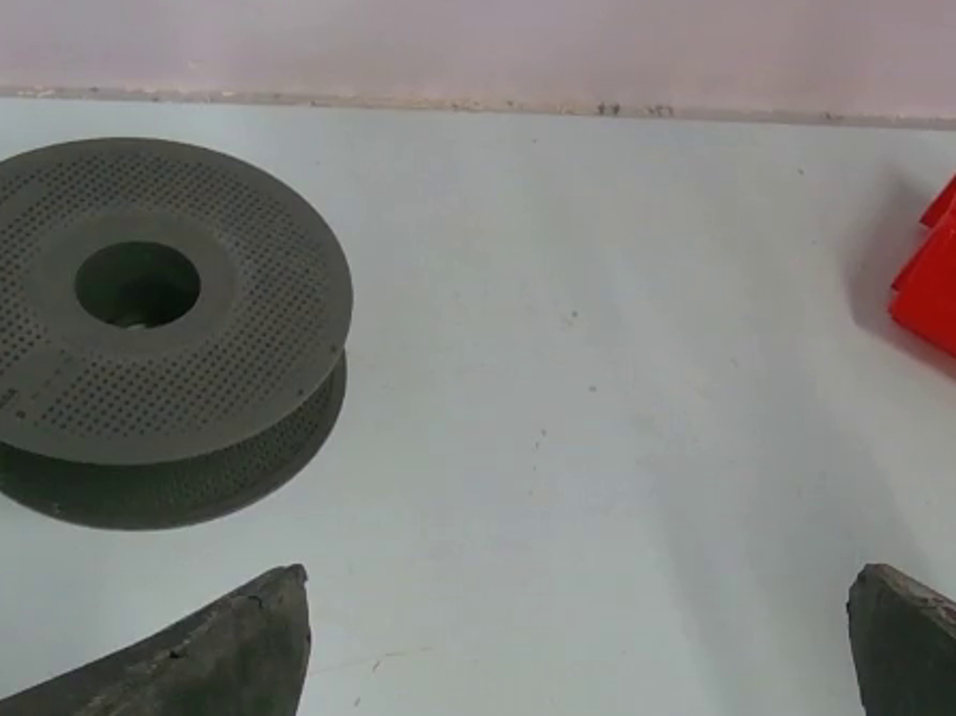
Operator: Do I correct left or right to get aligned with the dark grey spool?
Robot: left
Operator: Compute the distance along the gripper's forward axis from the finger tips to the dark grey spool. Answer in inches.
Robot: 11.1
